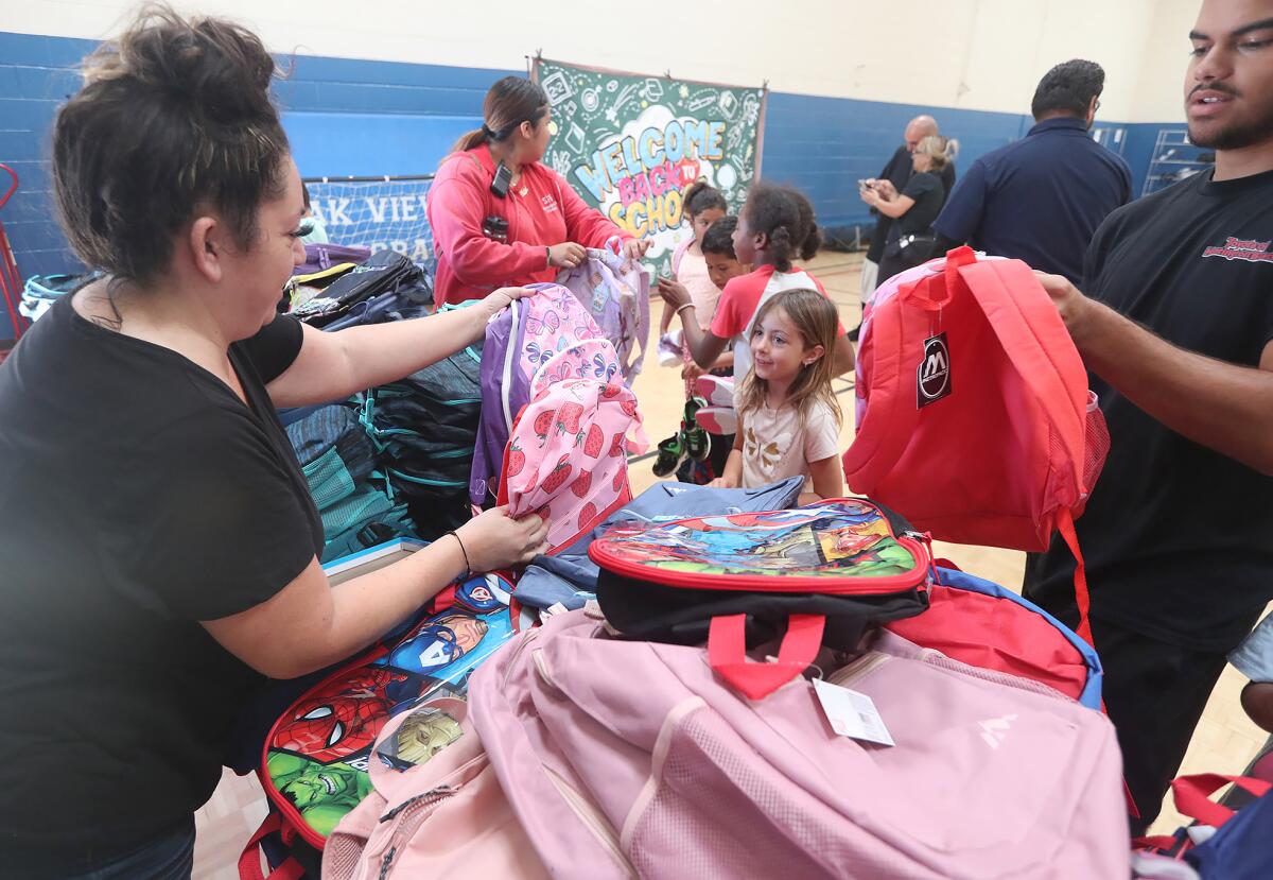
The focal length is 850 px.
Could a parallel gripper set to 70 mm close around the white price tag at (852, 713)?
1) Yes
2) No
1
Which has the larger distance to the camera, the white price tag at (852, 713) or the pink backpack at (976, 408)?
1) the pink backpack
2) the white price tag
1
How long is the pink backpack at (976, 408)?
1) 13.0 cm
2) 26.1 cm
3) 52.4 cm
3
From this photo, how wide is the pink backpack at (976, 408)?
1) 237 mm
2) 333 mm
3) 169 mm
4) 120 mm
2
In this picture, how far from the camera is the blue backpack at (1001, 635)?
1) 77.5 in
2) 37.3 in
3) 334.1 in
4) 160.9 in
2
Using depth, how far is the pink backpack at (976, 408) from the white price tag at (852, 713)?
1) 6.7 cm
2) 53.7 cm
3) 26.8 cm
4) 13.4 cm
2
